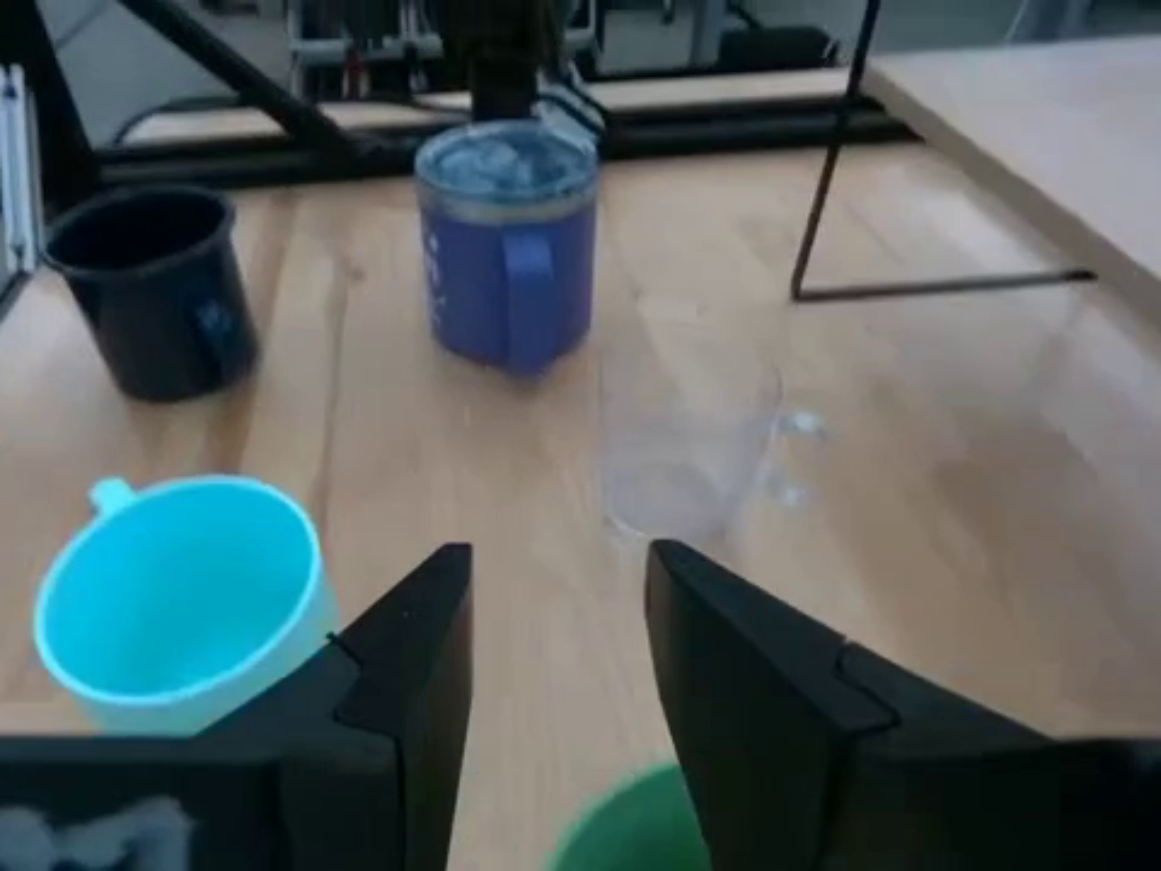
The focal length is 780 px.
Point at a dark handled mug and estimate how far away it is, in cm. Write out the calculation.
Pixel: (192, 335)
Edge pixels: (131, 186), (170, 401)
Span in the image = √((170 - 131)² + (401 - 186)²) = 219 px
Physical span ≈ 12.6 cm
Depth = focal length × physical span / span in the image = 780 × 12.6 / 219 = 44.9 cm
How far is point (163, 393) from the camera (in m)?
0.436
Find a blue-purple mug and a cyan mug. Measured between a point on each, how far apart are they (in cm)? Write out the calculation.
Blue-purple mug: at (504, 170), depth ≈ 42.0 cm
Cyan mug: at (185, 615), depth ≈ 29.0 cm
Gap across the image ≈ 24.3 cm
Depth gap = 42.0 - 29.0 = 13.0 cm
Straight-line distance = √(gap across the image² + depth gap²) = √(24.3² + 13.0²) = 27.6 cm
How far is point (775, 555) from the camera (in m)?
0.348
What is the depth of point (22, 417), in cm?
43.8
